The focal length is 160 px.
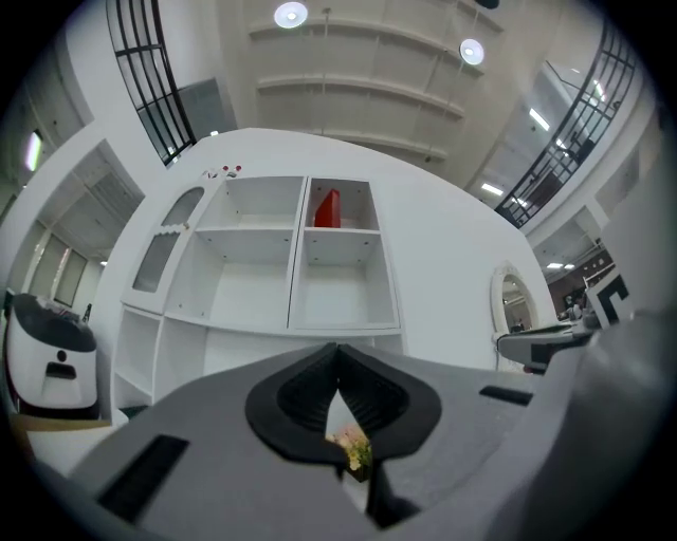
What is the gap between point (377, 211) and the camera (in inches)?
22.43

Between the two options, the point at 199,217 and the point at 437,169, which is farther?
the point at 437,169

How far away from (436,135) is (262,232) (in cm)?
566.6

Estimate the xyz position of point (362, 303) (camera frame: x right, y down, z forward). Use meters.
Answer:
(0.105, 0.152, 0.664)

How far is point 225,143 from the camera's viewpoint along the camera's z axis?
142.0 centimetres

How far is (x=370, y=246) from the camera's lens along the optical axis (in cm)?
59.5

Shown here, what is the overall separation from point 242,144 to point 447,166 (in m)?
5.557

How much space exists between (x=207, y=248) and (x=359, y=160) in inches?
52.61

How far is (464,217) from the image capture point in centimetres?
106.1

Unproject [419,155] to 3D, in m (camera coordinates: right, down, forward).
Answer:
(2.505, -3.443, 3.998)

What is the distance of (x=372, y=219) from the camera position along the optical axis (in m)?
0.611

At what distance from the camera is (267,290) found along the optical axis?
651mm

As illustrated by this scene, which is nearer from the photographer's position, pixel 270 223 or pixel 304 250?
pixel 304 250

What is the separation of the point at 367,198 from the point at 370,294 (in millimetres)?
430

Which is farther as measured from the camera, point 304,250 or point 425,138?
point 425,138

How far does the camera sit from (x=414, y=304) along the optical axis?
2.261 ft

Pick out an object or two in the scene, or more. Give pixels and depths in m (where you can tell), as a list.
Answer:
- book (327,208): 0.649 m
- shelf (299,317)

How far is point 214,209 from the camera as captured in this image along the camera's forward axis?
1.870 ft
